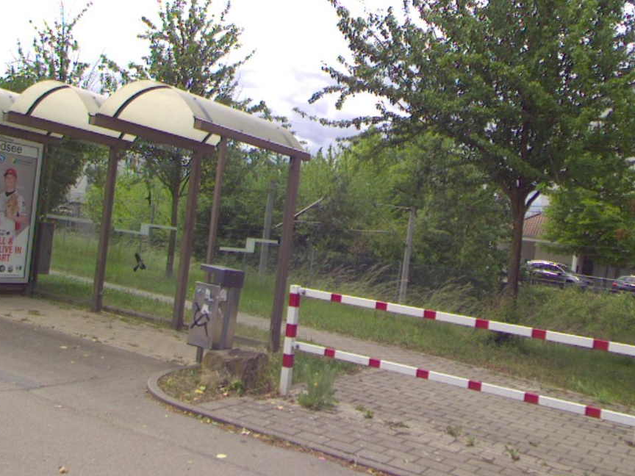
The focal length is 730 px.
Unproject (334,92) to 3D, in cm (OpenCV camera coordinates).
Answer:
(30, -256, 1329)

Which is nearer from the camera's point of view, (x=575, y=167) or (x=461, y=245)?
(x=575, y=167)

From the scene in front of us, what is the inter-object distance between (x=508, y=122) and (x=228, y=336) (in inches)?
264

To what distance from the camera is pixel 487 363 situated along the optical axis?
971 cm

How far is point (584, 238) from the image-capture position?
4758 cm

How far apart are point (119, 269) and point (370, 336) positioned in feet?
33.0

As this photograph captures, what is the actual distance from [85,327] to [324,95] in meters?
6.61

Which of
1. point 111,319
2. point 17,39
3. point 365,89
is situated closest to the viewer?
point 111,319

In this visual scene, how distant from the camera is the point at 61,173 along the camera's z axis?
11.5 metres

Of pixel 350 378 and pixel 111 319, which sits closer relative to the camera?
pixel 350 378

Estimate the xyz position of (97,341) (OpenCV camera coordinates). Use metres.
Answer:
(-2.32, 1.06, 7.62)

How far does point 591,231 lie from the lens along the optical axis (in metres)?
48.7

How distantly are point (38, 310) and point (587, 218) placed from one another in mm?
42667

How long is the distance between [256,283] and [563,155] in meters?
9.50

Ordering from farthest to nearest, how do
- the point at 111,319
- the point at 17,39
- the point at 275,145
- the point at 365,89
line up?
the point at 17,39 > the point at 365,89 > the point at 111,319 > the point at 275,145

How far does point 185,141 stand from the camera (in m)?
8.88

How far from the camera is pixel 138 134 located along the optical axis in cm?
827

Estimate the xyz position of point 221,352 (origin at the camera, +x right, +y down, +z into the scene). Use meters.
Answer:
(-0.83, 0.96, 6.25)

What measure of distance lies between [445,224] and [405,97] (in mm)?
26843

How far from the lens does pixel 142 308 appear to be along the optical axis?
33.5 ft

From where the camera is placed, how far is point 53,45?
22649 mm

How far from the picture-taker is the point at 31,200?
10.6 m

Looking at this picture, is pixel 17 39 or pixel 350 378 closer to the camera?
pixel 350 378
